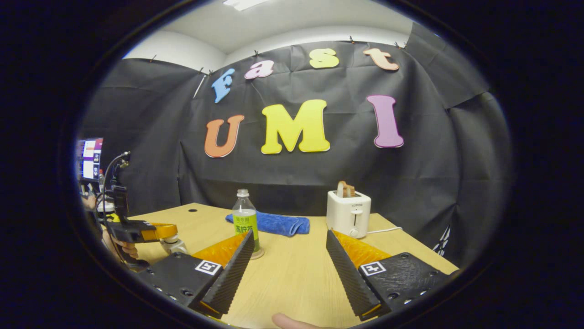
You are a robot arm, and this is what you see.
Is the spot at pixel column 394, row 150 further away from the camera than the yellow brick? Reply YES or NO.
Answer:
I can't find the yellow brick in this picture.
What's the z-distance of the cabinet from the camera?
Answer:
I'd need a view that shows the cabinet, and this one doesn't.
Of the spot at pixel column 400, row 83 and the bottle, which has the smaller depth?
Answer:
The bottle.
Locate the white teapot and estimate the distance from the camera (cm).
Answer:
This photo doesn't show any white teapot.
